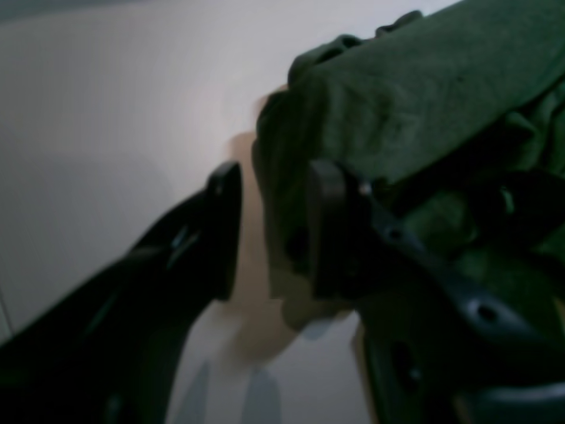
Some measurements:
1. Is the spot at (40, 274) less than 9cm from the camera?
nope
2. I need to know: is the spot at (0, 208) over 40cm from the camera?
nope
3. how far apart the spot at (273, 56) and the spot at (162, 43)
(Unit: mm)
About 90mm.
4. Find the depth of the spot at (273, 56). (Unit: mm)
Looks like 274mm.
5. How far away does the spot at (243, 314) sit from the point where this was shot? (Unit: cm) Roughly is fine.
It's roughly 17cm from the lens.
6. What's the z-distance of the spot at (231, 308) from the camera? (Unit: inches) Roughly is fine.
It's about 7in away.
